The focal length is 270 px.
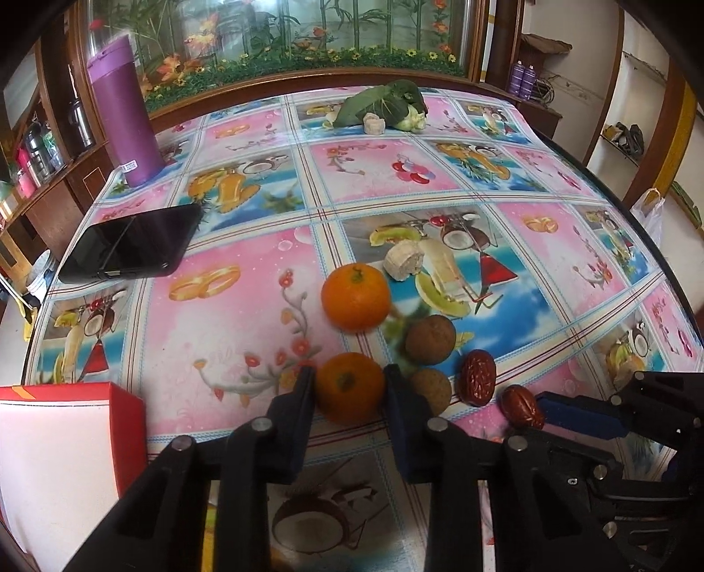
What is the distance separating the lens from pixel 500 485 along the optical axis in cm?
5.6

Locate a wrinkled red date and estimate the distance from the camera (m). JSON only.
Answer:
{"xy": [478, 377], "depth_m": 0.113}

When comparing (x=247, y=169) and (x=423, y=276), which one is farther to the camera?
(x=247, y=169)

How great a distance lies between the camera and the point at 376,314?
0.421 ft

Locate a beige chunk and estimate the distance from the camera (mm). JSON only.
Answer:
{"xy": [403, 260], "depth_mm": 146}

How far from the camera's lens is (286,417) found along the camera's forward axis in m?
0.084

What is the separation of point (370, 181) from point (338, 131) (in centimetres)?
14.1

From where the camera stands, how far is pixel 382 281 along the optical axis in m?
0.131

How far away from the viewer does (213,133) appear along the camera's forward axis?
315 mm

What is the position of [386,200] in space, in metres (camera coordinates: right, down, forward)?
(0.031, -0.084, 0.207)

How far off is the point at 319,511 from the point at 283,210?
0.199 metres

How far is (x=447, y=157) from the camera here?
26.5cm

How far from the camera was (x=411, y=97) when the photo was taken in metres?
0.268

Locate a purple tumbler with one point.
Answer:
[125, 114]

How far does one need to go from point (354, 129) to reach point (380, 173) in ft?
0.434

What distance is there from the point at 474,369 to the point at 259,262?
0.467ft

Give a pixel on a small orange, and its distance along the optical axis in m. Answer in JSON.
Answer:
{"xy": [350, 389], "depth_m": 0.101}

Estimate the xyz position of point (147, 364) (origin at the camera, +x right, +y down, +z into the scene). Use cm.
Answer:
(-12.1, 3.7, 12.8)

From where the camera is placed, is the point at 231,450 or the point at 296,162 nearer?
the point at 231,450

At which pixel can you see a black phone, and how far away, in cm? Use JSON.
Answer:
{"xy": [127, 247], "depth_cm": 16.9}

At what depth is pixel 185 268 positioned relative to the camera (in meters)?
0.168

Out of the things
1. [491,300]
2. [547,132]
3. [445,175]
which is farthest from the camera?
[547,132]

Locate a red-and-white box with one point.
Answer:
[65,448]
